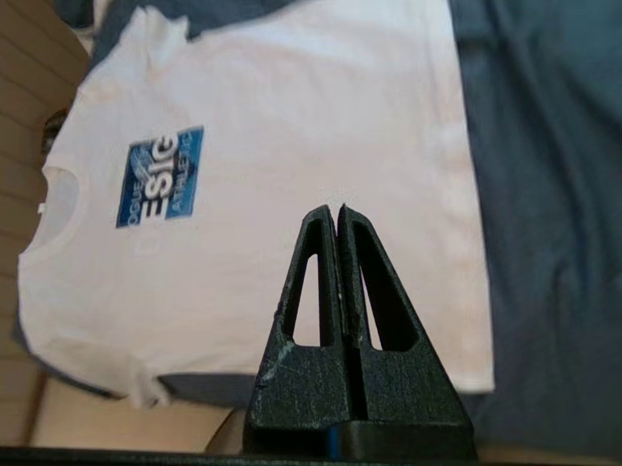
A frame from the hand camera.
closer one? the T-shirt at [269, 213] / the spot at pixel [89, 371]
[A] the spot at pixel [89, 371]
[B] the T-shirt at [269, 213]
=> [B]
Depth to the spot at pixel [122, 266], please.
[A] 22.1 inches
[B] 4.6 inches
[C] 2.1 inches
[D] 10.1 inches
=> [A]
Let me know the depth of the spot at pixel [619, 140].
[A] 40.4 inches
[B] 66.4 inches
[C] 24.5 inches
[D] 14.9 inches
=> [D]
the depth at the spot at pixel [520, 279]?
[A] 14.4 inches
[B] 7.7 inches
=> [A]
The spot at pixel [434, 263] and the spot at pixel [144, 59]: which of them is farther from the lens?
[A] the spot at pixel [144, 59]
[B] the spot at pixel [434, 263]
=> [A]
